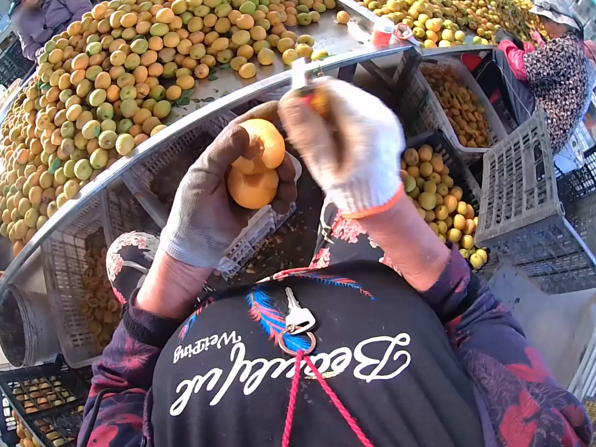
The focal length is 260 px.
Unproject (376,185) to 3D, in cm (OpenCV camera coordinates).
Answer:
(6.2, -3.0, 19.7)

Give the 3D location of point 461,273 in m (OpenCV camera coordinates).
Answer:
(0.170, 0.050, 0.226)

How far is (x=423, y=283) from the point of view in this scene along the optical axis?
0.761 ft

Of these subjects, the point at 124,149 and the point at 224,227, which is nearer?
the point at 224,227

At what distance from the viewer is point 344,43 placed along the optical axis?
1.969 feet

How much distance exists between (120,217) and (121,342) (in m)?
0.659

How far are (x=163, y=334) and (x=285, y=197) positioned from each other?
17.9 cm

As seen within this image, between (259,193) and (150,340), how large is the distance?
18.6 centimetres

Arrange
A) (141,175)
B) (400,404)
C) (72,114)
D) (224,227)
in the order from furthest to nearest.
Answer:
1. (141,175)
2. (72,114)
3. (224,227)
4. (400,404)

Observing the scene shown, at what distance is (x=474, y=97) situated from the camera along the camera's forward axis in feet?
2.702

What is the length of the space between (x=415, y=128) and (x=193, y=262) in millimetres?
981

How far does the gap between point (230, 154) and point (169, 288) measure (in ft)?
0.446

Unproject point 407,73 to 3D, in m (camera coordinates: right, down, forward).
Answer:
(0.428, -0.584, 0.815)

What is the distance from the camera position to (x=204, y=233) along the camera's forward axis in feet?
0.722

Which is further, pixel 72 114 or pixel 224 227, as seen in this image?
pixel 72 114

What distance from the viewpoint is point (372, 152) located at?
18.4 centimetres

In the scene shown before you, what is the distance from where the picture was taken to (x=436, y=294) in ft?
0.736

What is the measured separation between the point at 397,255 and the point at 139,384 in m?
0.295

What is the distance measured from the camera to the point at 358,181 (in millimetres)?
193

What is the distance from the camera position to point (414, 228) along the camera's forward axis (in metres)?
0.219

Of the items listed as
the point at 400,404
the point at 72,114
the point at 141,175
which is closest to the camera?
the point at 400,404

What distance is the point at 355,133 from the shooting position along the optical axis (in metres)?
0.175
